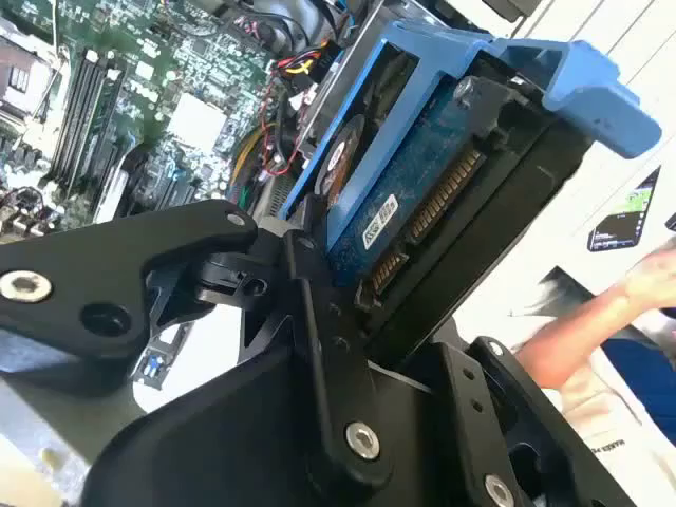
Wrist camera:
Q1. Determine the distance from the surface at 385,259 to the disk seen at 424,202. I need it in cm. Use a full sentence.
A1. Measured point to point, the surface at 385,259 and the disk seen at 424,202 are 1.8 cm apart.

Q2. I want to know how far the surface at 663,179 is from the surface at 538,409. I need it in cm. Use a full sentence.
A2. Going straight from the surface at 663,179 to the surface at 538,409 covers 61.7 cm.

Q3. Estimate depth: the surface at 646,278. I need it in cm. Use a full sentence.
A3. The surface at 646,278 appears at a camera distance of 61.0 cm.

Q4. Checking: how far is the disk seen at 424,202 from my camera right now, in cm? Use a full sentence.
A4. The distance between the lens and the disk seen at 424,202 is 10.1 cm.

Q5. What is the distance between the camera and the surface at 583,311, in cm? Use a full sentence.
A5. The surface at 583,311 appears at a camera distance of 66.9 cm.

